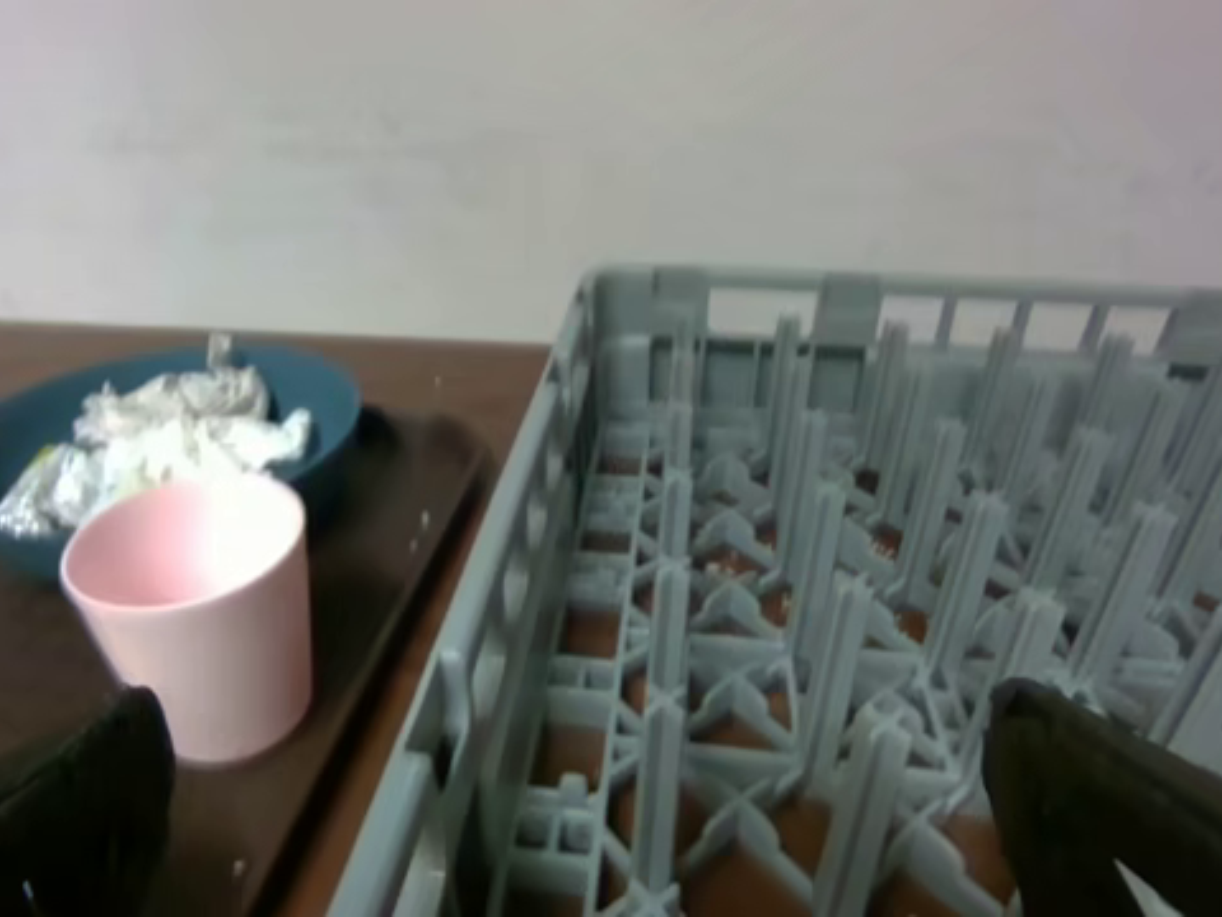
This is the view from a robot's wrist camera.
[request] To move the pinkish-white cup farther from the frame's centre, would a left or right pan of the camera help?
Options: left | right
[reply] right
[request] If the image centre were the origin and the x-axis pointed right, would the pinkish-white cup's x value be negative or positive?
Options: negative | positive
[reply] negative
